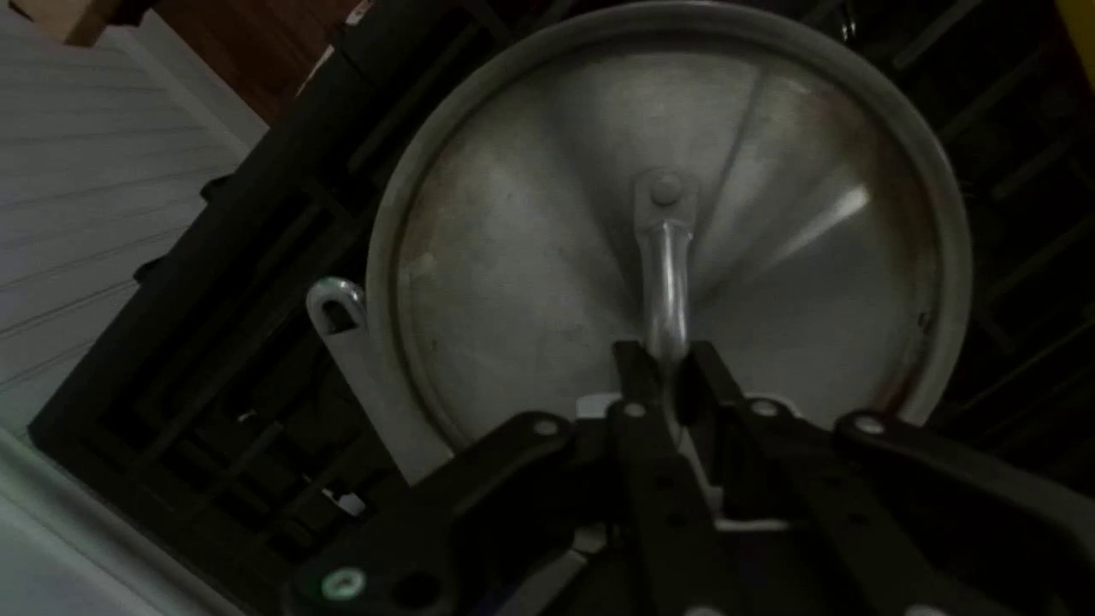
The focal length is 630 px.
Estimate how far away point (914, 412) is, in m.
0.191
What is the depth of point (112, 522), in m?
0.542
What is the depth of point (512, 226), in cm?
19.4
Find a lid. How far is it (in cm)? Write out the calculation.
Pixel: (530, 257)
Edges: (367, 260), (959, 192)
Apparent size = sqrt((959 - 367)^2 + (260 - 192)^2) = 596 px
Physical size ≈ 17.9 cm
Depth = focal length * physical size / apparent size = 630 * 17.9 / 596 = 18.9 cm
